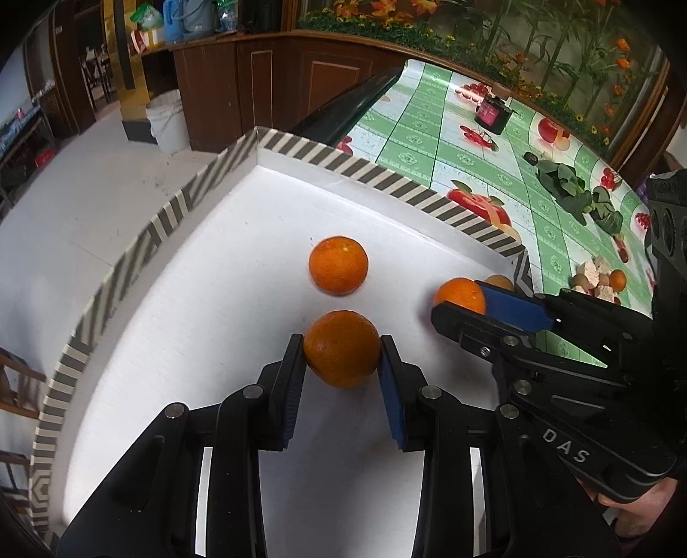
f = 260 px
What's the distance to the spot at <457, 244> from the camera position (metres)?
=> 0.186 metres
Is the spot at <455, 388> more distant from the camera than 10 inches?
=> no
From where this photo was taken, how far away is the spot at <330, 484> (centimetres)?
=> 10.2 centimetres
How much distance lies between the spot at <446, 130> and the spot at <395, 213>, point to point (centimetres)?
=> 24.1 centimetres
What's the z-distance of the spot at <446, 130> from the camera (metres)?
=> 0.317 metres
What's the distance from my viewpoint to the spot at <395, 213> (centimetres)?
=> 18.7 centimetres
